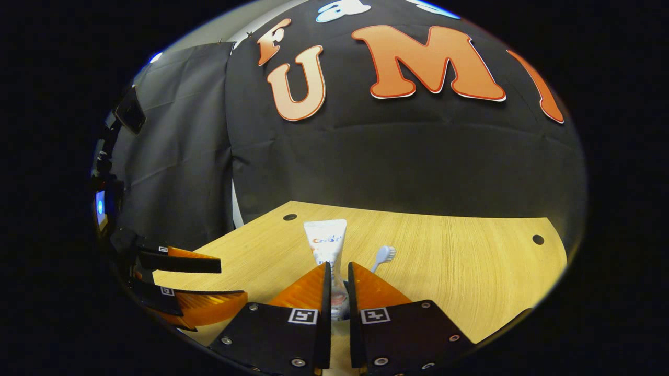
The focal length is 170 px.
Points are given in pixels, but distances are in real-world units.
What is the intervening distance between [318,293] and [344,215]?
499mm

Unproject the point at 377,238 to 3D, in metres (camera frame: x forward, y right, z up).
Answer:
(0.427, 0.111, -0.138)

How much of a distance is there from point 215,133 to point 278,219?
687 mm

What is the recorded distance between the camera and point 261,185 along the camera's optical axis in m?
0.77

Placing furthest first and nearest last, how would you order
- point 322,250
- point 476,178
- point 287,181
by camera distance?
1. point 287,181
2. point 476,178
3. point 322,250

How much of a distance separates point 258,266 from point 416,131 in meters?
0.59

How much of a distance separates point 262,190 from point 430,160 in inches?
28.65

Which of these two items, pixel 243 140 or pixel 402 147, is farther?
pixel 243 140

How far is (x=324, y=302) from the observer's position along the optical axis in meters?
0.08

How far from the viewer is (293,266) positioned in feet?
1.24

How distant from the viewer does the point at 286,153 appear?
0.68 m

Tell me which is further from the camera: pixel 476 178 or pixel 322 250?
pixel 476 178

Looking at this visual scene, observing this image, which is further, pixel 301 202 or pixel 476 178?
pixel 301 202

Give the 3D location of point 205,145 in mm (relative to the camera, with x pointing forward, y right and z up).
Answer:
(692, -724, 302)

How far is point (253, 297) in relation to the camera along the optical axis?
0.28m

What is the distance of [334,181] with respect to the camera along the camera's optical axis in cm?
63.1

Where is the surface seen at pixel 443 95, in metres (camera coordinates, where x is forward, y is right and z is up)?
(0.283, 0.267, 0.274)

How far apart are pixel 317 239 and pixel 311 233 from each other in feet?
0.05

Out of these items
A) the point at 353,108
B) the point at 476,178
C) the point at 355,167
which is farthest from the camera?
the point at 355,167

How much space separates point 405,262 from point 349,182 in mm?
366

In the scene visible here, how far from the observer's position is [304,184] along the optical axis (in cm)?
71.5

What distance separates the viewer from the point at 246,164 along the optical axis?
846mm

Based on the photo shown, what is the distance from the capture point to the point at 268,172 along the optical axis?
74.1 centimetres
